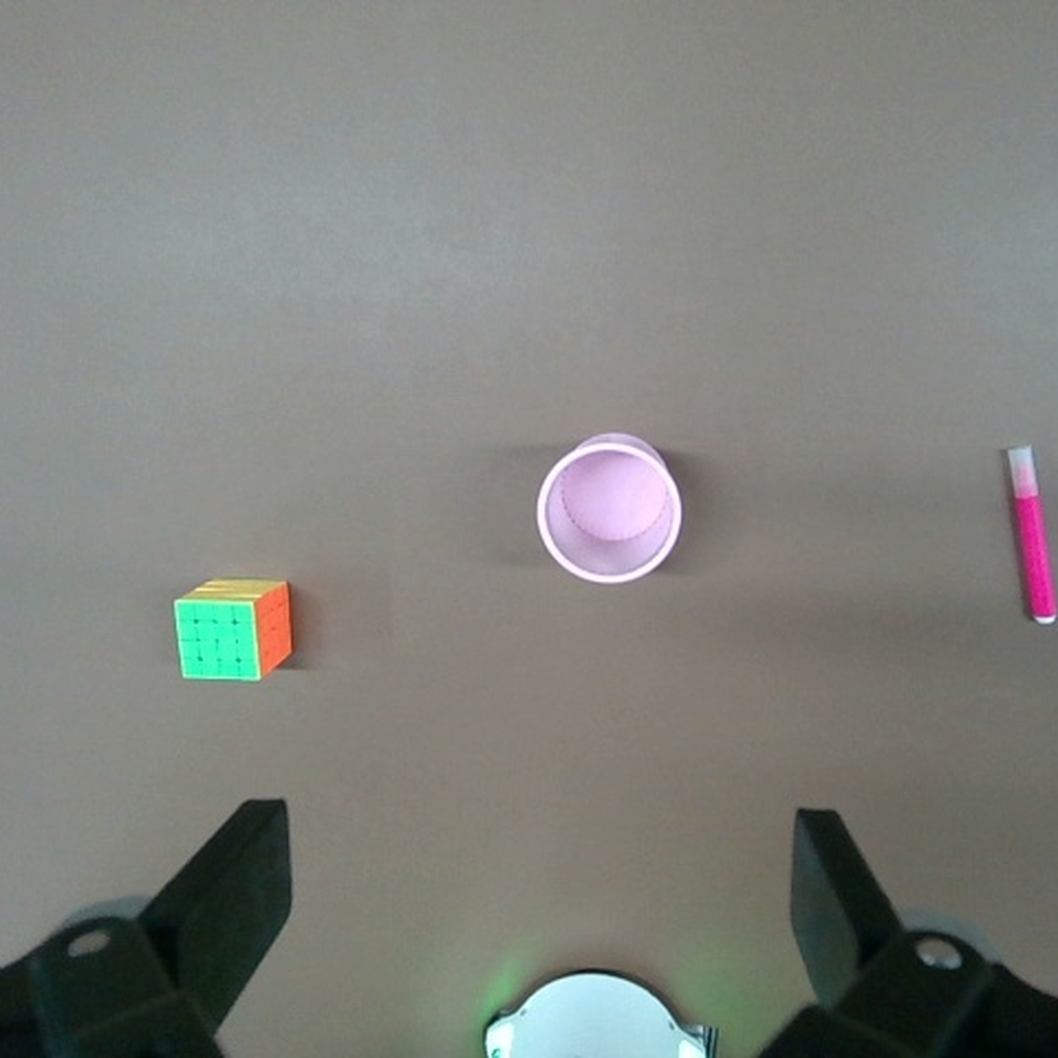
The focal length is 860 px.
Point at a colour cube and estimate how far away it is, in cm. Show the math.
Pixel: (232, 622)
Edge pixels: (177, 630), (289, 630)
Apparent size = 289 - 177 = 112 px
Physical size ≈ 7.8 cm
Distance from the camera = focal length * physical size / apparent size = 860 * 7.8 / 112 = 59.9 cm
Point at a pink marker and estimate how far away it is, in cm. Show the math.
Pixel: (1021, 457)
Edge pixels: (1019, 449), (1045, 621)
Apparent size = sqrt((1045 - 1019)^2 + (621 - 449)^2) = 174 px
Physical size ≈ 12.8 cm
Distance from the camera = focal length * physical size / apparent size = 860 * 12.8 / 174 = 63.3 cm
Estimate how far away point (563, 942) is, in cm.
71.8
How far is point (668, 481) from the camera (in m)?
0.532
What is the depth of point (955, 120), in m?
0.564
